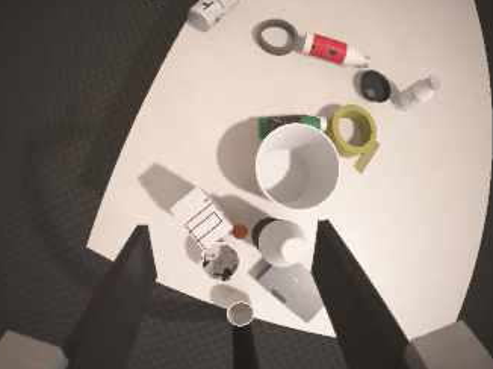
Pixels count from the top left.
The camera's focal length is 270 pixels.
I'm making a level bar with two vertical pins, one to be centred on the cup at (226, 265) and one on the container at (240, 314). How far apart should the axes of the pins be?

roughly 102mm

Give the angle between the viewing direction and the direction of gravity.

roughly 7 degrees

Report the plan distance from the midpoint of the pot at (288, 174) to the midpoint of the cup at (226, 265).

roughly 196mm

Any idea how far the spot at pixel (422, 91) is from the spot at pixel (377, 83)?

roughly 126mm

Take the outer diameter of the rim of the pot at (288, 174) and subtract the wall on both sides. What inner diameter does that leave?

roughly 131mm

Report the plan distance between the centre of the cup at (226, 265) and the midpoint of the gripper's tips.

roughly 76mm

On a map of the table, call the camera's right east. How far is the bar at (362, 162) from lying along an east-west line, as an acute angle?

roughly 49 degrees

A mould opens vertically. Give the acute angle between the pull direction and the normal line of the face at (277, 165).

roughly 0 degrees

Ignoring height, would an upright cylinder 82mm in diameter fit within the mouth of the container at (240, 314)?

no

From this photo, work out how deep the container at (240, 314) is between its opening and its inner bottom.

roughly 60mm

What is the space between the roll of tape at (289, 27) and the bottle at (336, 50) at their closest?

roughly 15mm

